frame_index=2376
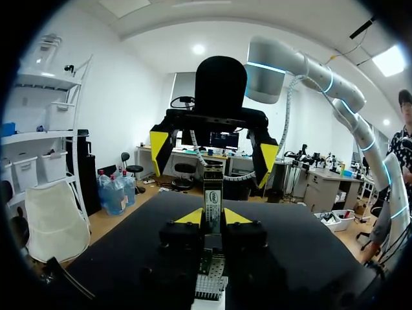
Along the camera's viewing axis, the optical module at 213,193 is 10.2 cm out.
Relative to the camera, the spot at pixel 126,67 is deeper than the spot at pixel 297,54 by 152.3 cm.
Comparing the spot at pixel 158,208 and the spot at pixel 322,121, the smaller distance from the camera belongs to the spot at pixel 158,208.
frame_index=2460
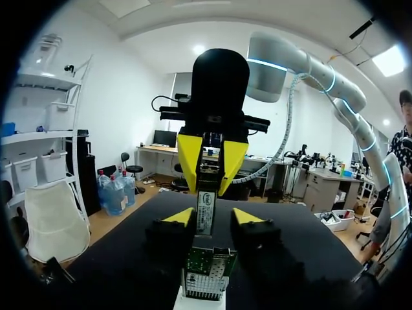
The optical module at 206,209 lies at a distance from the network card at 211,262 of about 6.5 cm.
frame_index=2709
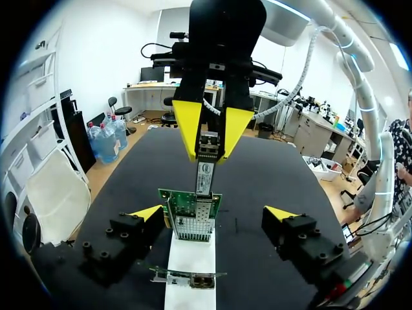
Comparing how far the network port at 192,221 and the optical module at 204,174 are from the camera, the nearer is the optical module.
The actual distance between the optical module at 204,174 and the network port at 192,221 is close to 8.3 cm.
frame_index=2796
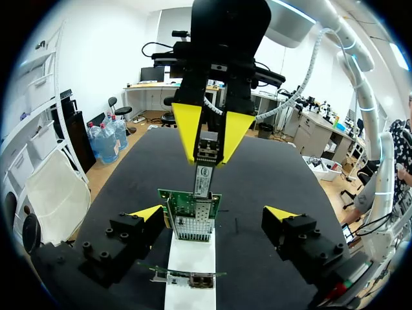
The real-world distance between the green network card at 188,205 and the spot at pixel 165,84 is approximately 268.7 cm.
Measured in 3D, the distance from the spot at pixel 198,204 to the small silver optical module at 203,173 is 4.2 cm.
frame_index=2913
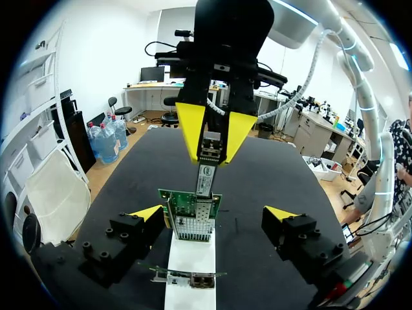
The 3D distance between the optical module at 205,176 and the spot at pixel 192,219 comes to 7.8 cm.
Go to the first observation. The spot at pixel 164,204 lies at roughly 46.6 cm from the camera.
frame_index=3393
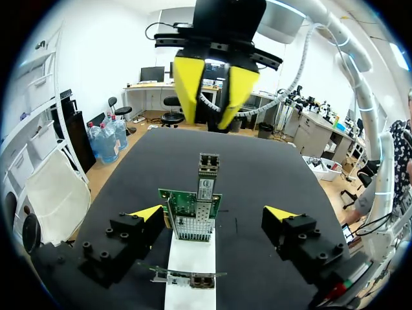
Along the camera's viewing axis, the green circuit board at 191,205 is 14.4 cm out.
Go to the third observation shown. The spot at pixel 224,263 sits 18.1 cm from the camera.
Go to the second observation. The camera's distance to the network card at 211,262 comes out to 10.4 cm.
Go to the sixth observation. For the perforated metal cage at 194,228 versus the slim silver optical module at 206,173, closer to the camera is the slim silver optical module.
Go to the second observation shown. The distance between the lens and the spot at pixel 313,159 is 155.7 cm.
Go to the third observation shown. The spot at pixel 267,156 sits 46.9 cm from the camera.
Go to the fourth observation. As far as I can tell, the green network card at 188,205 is 14.4 cm from the camera.
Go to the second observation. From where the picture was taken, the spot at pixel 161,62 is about 234.0 cm away.
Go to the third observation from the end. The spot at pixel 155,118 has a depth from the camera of 267.9 cm.
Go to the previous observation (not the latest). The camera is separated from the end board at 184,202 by 14.0 cm.
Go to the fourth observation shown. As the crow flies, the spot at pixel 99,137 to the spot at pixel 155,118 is 154.1 cm.
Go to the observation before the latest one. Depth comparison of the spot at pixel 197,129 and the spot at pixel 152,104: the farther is the spot at pixel 152,104.
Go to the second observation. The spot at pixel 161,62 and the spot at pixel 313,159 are 337.8 cm apart.
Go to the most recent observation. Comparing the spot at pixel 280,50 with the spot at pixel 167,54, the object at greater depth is the spot at pixel 167,54.
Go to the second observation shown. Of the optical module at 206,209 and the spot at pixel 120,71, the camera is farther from the spot at pixel 120,71.
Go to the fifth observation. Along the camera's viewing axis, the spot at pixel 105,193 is 26.8 cm out.
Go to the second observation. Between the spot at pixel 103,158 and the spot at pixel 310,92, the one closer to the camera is the spot at pixel 103,158.
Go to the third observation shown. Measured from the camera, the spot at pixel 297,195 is 31.7 cm away.
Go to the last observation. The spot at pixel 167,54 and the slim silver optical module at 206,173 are 327.1 cm apart.
